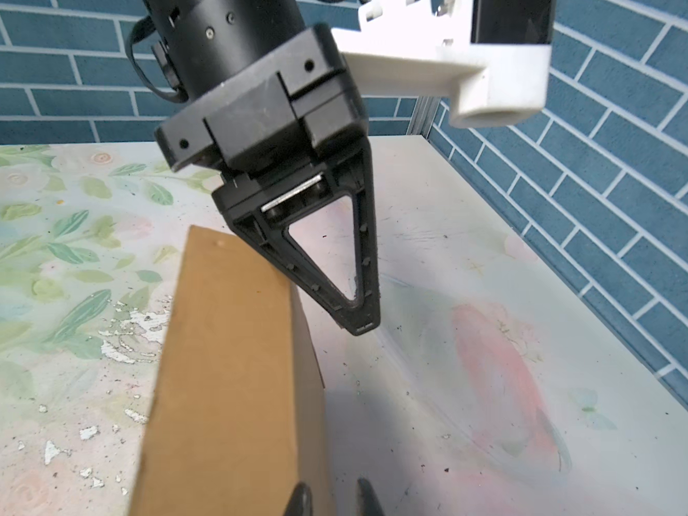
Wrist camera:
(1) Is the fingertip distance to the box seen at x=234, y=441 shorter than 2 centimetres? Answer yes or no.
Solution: No.
